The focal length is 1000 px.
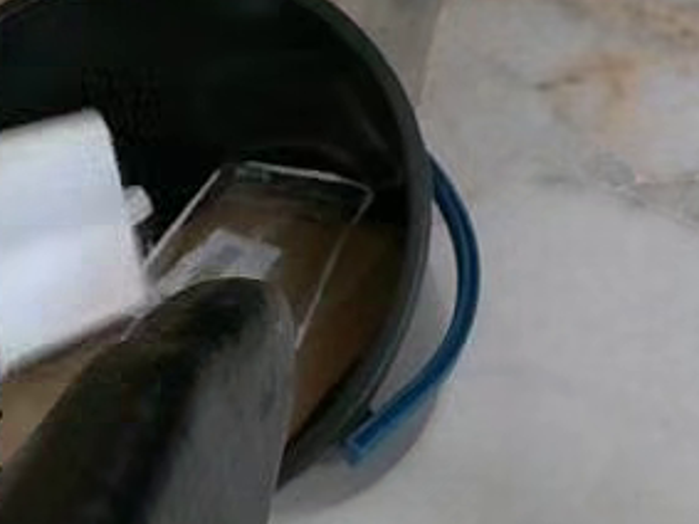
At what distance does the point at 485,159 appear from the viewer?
29.20 inches

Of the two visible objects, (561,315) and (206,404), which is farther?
(561,315)

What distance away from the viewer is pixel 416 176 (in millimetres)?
462

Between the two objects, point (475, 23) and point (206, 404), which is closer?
point (206, 404)

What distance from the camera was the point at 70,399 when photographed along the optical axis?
77mm

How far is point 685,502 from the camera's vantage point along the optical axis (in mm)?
639

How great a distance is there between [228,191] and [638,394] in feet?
1.012

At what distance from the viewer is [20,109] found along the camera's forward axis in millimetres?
591

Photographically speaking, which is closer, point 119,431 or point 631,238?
point 119,431

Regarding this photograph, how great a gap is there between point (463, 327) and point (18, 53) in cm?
28.7

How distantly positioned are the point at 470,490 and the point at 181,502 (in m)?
0.632

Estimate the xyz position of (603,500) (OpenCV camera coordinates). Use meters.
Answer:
(0.169, 0.160, 0.653)

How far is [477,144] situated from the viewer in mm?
747

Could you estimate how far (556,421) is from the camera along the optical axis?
675 mm

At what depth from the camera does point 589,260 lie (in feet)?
2.294

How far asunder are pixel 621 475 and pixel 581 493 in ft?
0.096

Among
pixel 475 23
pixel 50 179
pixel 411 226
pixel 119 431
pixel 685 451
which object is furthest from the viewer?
pixel 475 23

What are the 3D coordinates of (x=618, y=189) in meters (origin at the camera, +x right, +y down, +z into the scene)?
(0.194, -0.053, 0.707)

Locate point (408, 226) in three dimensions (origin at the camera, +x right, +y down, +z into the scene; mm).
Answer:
(26, -17, 461)

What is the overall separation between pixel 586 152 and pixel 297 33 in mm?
280

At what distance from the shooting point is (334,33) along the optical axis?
48.9 centimetres

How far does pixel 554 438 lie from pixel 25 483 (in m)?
0.635

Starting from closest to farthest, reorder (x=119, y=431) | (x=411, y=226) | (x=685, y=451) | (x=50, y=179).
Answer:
1. (x=119, y=431)
2. (x=411, y=226)
3. (x=50, y=179)
4. (x=685, y=451)
